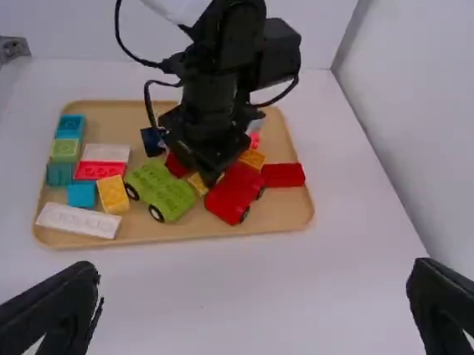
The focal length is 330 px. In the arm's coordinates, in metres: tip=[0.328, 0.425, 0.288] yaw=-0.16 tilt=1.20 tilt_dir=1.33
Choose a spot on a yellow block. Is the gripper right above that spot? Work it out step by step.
Yellow block: at (114, 194)
Going straight down, the gripper lands: below the picture
Gap right in the picture ≈ -0.134 m
Gap up in the picture ≈ 0.221 m
Picture right, in the arm's axes = (cos(yaw), sin(yaw)) = (cos(-0.16), sin(-0.16)) = (0.987, -0.159)
Picture up, in the arm's axes = (-sin(yaw), cos(yaw)) = (0.159, 0.987)
Move = gap right × picture right + gap up × picture up = -0.134 × (0.987, -0.159) + 0.221 × (0.159, 0.987) = (-0.097, 0.239) m
New position = tip + move = (0.328, 0.425) + (-0.097, 0.239) = (0.231, 0.664) m
Distance to move = √((-0.097)² + 0.239²) = 0.258 m
Lined up (within 0.02 m)? 0.258 ≥ 0.02, so no
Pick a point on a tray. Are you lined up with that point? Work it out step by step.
Tray: at (276, 218)
Going straight down, the gripper lands: below the picture
Gap right in the picture ≈ 0.094 m
Gap up in the picture ≈ 0.223 m
Picture right, in the arm's axes = (cos(yaw), sin(yaw)) = (cos(-0.16), sin(-0.16)) = (0.987, -0.159)
Picture up, in the arm's axes = (-sin(yaw), cos(yaw)) = (0.159, 0.987)
Move = gap right × picture right + gap up × picture up = 0.094 × (0.987, -0.159) + 0.223 × (0.159, 0.987) = (0.128, 0.205) m
New position = tip + move = (0.328, 0.425) + (0.128, 0.205) = (0.456, 0.630) m
Distance to move = √(0.128² + 0.205²) = 0.242 m
Lined up (within 0.02 m)? 0.242 ≥ 0.02, so no
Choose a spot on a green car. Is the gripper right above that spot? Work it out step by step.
Green car: at (163, 192)
Going straight down, the gripper lands: below the picture
Gap right in the picture ≈ -0.071 m
Gap up in the picture ≈ 0.232 m
Picture right, in the arm's axes = (cos(yaw), sin(yaw)) = (cos(-0.16), sin(-0.16)) = (0.987, -0.159)
Picture up, in the arm's axes = (-sin(yaw), cos(yaw)) = (0.159, 0.987)
Move = gap right × picture right + gap up × picture up = -0.071 × (0.987, -0.159) + 0.232 × (0.159, 0.987) = (-0.033, 0.240) m
New position = tip + move = (0.328, 0.425) + (-0.033, 0.240) = (0.295, 0.665) m
Distance to move = √((-0.033)² + 0.240²) = 0.242 m
Lined up (within 0.02 m)? 0.242 ≥ 0.02, so no
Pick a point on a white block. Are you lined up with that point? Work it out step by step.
White block: at (77, 221)
Going straight down, the gripper lands: below the picture
Gap right in the picture ≈ -0.170 m
Gap up in the picture ≈ 0.181 m
Picture right, in the arm's axes = (cos(yaw), sin(yaw)) = (cos(-0.16), sin(-0.16)) = (0.987, -0.159)
Picture up, in the arm's axes = (-sin(yaw), cos(yaw)) = (0.159, 0.987)
Move = gap right × picture right + gap up × picture up = -0.170 × (0.987, -0.159) + 0.181 × (0.159, 0.987) = (-0.139, 0.206) m
New position = tip + move = (0.328, 0.425) + (-0.139, 0.206) = (0.189, 0.631) m
Distance to move = √((-0.139)² + 0.206²) = 0.249 m
Lined up (within 0.02 m)? 0.249 ≥ 0.02, so no
